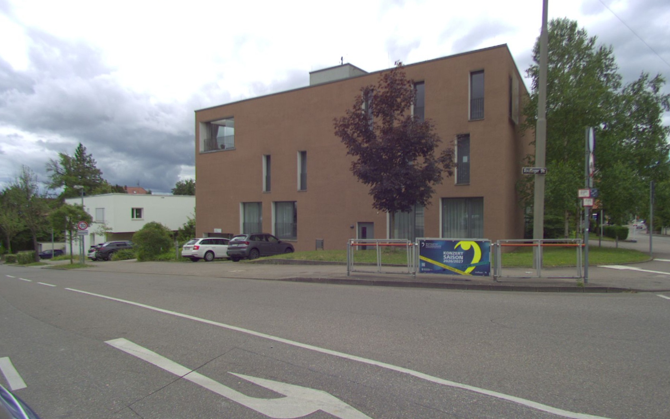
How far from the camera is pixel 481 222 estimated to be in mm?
20337

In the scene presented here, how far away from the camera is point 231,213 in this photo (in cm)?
2936

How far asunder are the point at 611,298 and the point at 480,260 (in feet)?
9.36

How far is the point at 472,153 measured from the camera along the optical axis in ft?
65.7

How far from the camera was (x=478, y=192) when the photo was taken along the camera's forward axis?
19.9 metres

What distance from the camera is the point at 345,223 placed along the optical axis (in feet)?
79.0

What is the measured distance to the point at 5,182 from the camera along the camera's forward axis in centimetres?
3509

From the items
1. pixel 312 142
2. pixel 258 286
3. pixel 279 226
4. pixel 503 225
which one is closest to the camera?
pixel 258 286

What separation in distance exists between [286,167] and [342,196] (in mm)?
4882

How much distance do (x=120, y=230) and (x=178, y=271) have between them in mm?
34811

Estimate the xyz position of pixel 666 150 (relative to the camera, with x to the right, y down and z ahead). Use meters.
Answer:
(16.68, -2.87, 19.82)

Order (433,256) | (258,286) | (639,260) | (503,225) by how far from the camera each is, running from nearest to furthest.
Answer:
1. (433,256)
2. (258,286)
3. (639,260)
4. (503,225)

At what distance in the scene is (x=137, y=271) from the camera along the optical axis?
2048cm

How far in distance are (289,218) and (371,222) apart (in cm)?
666

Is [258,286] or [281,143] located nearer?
[258,286]

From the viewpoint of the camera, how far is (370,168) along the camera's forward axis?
15.9 metres

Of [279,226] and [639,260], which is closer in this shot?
[639,260]

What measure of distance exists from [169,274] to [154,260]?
12799 millimetres

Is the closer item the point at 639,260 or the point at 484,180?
the point at 639,260

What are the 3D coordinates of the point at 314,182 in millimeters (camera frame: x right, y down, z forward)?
(-1312, -1714, 25294)

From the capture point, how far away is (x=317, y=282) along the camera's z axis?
1173 centimetres

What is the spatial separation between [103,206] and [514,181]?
161ft

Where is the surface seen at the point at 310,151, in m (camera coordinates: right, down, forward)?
(-1.60, -3.63, 25.48)
